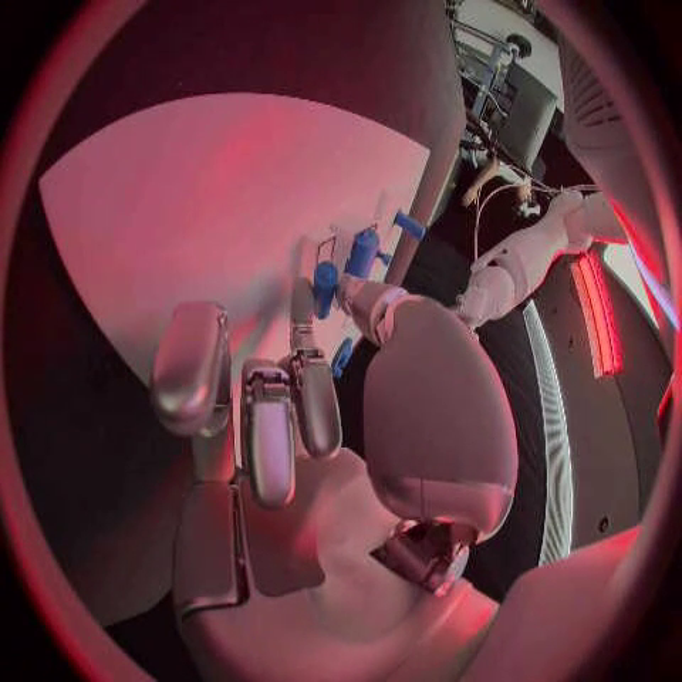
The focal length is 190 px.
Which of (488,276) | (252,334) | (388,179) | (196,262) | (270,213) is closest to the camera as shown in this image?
(196,262)

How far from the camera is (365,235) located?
142 millimetres

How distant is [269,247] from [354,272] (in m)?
0.08

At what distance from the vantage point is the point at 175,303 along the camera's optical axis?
6.4 centimetres

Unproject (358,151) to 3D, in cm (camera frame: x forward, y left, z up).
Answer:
(11.2, -1.6, 10.9)

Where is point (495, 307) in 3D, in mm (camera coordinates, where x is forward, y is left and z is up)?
(300, -313, 51)

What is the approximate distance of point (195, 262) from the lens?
65 millimetres

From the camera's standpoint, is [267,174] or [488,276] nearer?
[267,174]

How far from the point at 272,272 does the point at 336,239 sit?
0.155 feet

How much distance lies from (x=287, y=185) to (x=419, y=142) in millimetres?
221

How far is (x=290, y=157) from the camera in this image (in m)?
0.08

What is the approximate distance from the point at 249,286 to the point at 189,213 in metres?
0.05

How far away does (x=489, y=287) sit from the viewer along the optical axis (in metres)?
0.30

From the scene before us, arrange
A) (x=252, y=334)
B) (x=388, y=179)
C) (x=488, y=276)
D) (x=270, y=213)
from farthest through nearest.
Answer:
(x=488, y=276)
(x=388, y=179)
(x=252, y=334)
(x=270, y=213)

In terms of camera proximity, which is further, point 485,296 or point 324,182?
point 485,296

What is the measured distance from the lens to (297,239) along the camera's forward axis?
0.372 ft

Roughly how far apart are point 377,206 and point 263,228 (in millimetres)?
139

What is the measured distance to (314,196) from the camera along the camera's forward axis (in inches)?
4.13

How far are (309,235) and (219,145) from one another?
0.250 feet

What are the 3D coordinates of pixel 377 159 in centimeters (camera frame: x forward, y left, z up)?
(13.5, -3.5, 12.4)

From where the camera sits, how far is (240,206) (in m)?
0.07

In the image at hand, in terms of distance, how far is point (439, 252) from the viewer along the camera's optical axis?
6.331 ft

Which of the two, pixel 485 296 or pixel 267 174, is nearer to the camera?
pixel 267 174
